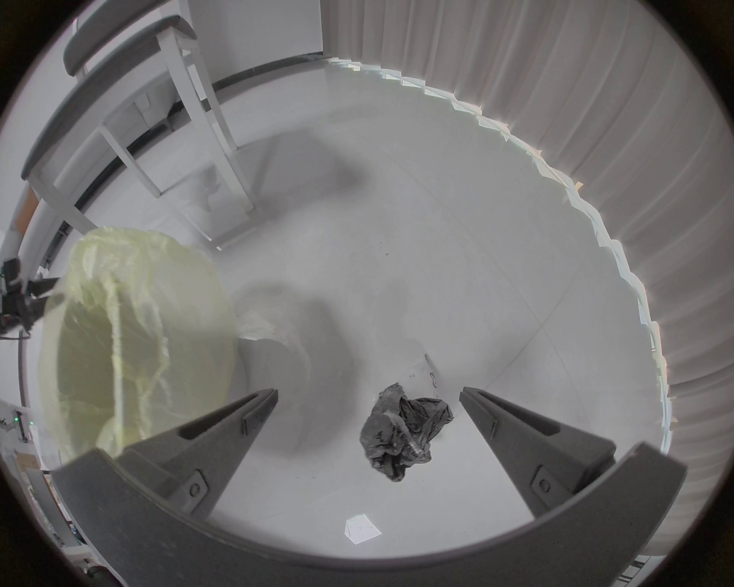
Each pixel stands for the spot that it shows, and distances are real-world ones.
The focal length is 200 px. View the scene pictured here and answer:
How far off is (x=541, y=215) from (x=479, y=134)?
45.3cm

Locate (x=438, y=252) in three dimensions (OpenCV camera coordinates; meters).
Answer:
(0.146, -0.084, 0.390)

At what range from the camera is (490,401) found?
72 millimetres

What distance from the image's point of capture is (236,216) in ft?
1.357

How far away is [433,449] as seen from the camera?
0.855 feet

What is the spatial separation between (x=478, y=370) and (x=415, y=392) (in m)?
0.121

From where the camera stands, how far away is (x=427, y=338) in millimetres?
328

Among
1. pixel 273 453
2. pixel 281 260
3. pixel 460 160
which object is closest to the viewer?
pixel 273 453

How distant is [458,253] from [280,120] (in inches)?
33.27

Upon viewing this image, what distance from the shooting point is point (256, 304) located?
0.340 m

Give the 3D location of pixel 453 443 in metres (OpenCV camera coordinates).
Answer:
(0.143, 0.248, 0.264)

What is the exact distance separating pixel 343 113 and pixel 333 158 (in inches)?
13.84

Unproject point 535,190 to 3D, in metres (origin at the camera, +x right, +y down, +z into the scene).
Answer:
(0.575, -0.352, 0.504)

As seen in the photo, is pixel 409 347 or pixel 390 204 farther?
pixel 390 204

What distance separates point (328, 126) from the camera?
0.570m

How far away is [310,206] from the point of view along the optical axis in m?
0.423

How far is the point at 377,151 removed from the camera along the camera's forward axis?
1.677 ft

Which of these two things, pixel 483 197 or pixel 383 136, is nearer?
pixel 483 197

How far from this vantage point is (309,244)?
388 mm

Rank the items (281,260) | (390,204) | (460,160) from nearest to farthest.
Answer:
(281,260)
(390,204)
(460,160)

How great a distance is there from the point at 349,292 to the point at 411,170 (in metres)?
0.390

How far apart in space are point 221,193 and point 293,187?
0.225 meters

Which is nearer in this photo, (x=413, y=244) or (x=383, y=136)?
(x=413, y=244)
